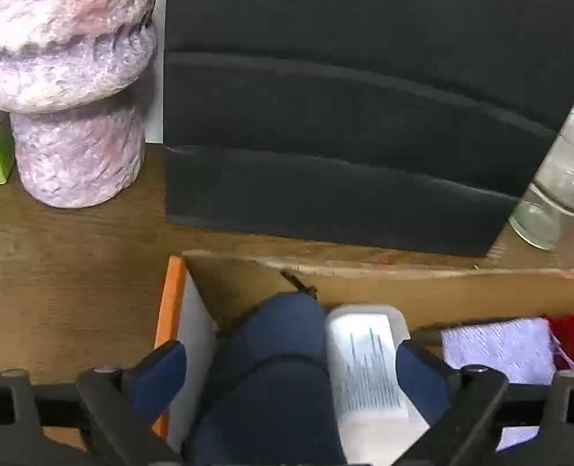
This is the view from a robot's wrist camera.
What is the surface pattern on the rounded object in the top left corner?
Mottled pinkish-purple and white
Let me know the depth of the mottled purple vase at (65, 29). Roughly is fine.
192mm.
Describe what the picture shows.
An open box of assorted items sits on a wooden surface below a gripper's fingers, with a black panel-like object, a mottled pinkish-purple object and some clear glass behind it.
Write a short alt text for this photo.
A gripper reaches over an open cardboard box holding a white bottle, a dark blue item and a lavender cloth.
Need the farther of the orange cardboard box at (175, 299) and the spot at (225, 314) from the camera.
The spot at (225, 314).
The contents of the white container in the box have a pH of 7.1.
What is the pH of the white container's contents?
7.1
